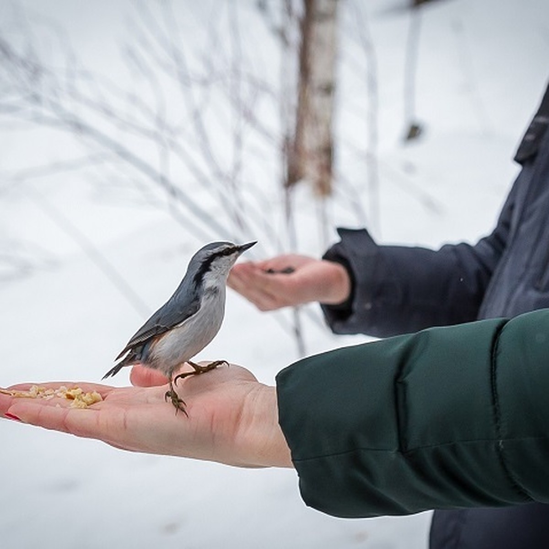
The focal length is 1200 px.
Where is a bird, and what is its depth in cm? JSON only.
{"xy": [185, 320], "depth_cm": 75.1}
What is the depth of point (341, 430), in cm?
70.9
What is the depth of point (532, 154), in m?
0.962
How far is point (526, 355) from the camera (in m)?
0.687
